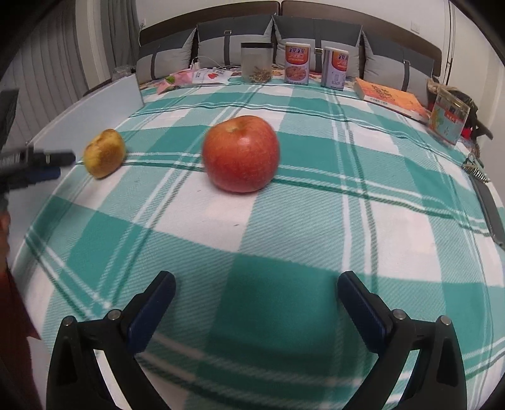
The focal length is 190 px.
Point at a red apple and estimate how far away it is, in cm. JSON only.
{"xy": [241, 153], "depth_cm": 13.2}
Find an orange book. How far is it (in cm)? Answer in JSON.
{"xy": [392, 97], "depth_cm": 34.3}
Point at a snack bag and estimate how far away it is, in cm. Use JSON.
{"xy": [189, 78], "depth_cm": 41.9}
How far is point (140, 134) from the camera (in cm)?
26.6
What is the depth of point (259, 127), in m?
0.138
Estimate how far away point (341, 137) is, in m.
0.229
